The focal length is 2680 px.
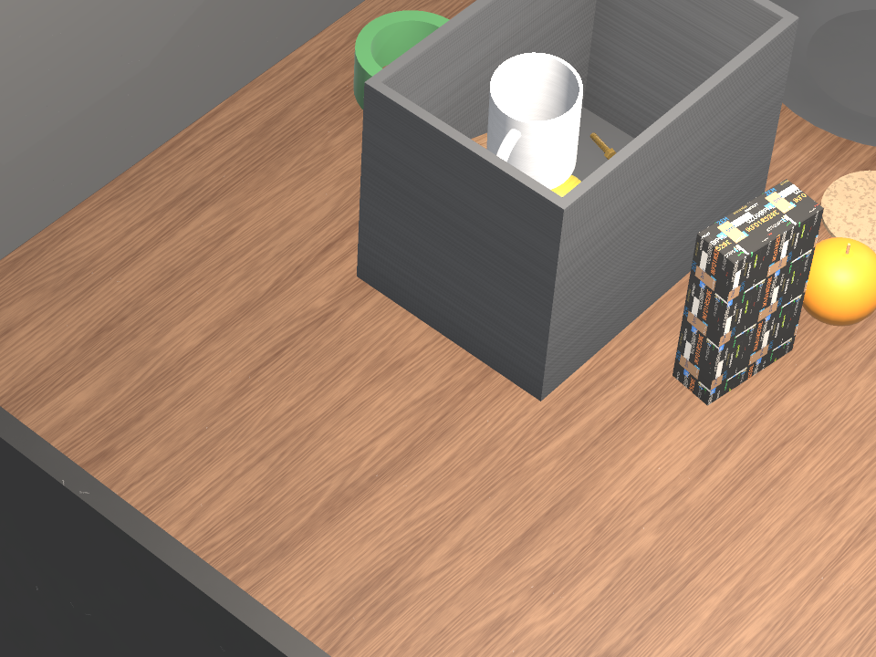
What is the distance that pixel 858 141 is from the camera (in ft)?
7.726

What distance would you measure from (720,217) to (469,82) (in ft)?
0.803

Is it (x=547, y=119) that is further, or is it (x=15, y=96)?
(x=15, y=96)

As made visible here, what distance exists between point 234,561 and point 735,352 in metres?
0.435

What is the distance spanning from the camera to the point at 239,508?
2072 mm

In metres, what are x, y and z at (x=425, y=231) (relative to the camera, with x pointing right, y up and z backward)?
(-0.010, 0.077, -2.137)

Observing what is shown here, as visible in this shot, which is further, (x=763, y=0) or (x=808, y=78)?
(x=808, y=78)

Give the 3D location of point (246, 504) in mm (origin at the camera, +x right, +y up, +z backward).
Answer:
(-148, -136, -2076)

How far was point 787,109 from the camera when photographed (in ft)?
7.896

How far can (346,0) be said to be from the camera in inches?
110.52

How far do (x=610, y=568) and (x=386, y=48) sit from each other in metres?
0.587

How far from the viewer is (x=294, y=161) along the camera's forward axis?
7.649 ft

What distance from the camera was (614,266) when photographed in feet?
6.995

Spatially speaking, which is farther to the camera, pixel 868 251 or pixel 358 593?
pixel 868 251

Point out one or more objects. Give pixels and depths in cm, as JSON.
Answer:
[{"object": "mug", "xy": [536, 100], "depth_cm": 217.4}]

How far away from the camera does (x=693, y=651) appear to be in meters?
2.004

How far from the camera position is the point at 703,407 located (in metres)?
2.165

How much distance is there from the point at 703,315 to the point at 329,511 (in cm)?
33.1
